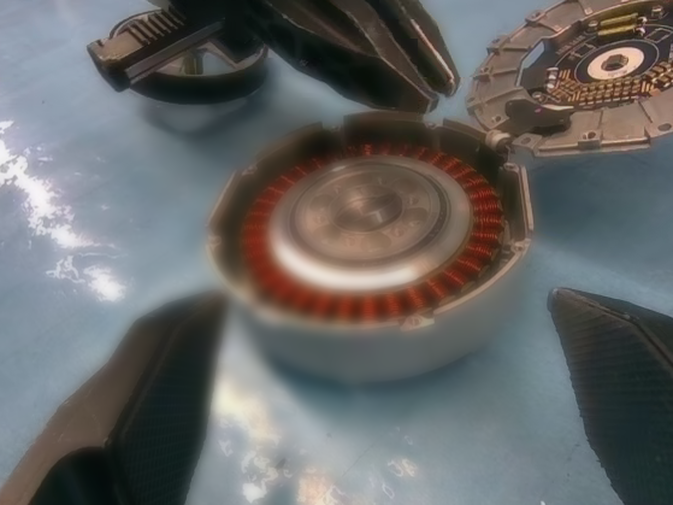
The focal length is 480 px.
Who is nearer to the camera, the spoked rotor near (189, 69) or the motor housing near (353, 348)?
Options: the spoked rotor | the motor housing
the motor housing
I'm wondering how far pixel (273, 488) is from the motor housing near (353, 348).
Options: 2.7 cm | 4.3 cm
4.3 cm
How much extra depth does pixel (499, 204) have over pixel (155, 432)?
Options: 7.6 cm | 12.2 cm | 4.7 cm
7.6 cm
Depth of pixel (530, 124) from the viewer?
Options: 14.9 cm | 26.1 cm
14.9 cm
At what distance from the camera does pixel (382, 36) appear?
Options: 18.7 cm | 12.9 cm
12.9 cm
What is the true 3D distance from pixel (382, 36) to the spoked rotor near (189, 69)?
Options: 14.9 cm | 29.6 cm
14.9 cm
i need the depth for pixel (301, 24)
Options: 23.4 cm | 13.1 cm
13.1 cm
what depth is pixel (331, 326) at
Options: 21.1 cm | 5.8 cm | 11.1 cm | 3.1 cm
11.1 cm
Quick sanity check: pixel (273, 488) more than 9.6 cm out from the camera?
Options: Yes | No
Yes
